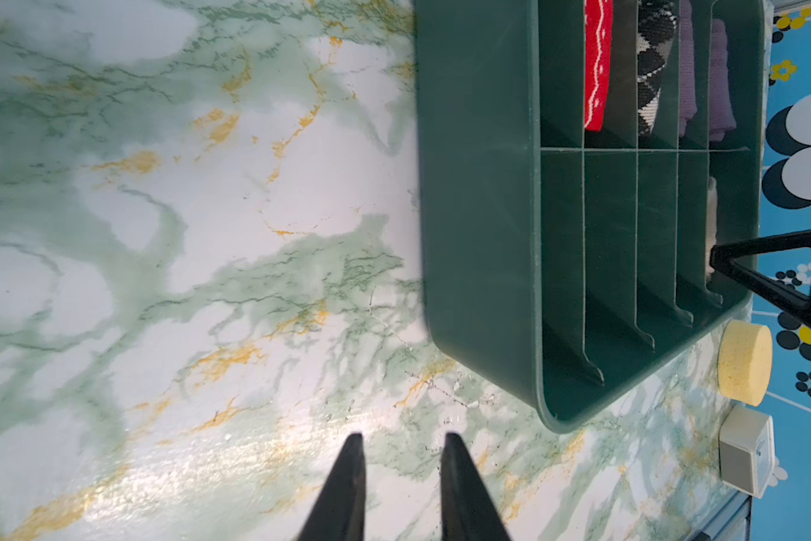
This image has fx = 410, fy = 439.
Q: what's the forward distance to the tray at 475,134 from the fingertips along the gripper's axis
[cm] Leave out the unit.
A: 12.0
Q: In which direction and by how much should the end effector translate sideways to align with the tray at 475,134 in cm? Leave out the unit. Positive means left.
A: -3.6
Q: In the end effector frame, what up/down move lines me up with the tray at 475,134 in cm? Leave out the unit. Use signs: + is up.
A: 3.6
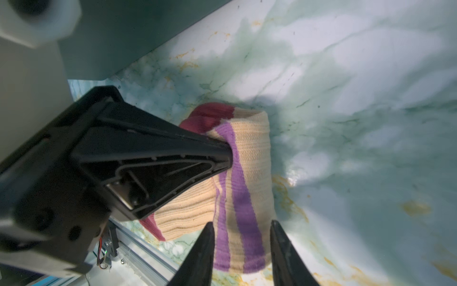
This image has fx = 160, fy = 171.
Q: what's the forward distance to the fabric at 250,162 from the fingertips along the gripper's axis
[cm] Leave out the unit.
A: 1.9
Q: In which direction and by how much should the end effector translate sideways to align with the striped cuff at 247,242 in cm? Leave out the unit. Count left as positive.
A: -0.5
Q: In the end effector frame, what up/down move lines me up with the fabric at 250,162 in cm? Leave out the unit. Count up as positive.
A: 3.2
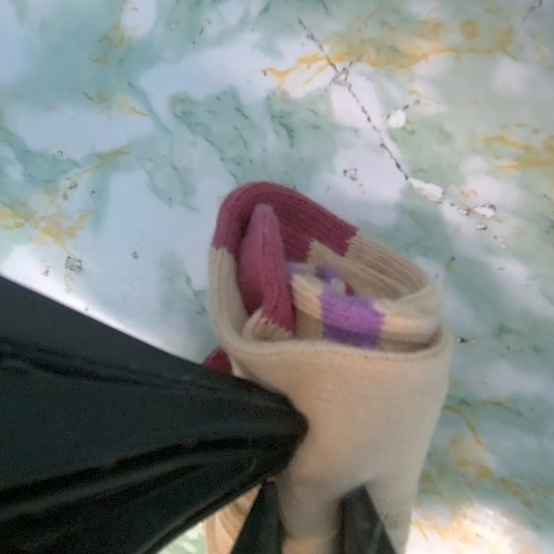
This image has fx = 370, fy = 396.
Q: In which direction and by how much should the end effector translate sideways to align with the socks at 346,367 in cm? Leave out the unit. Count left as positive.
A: -0.9
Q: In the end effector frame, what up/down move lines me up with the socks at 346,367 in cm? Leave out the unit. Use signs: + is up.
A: 4.0
